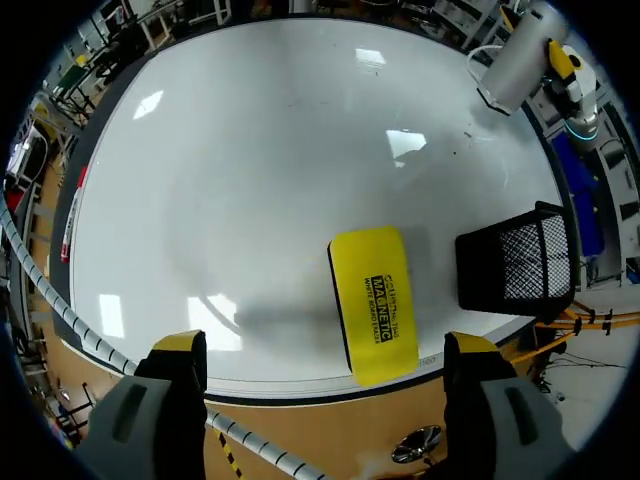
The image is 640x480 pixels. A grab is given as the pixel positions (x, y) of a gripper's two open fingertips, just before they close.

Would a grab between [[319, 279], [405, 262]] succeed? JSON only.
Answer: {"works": true}

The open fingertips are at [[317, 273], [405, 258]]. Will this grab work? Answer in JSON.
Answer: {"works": true}

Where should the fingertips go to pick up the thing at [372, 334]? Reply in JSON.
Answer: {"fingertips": [[323, 317], [413, 296]]}

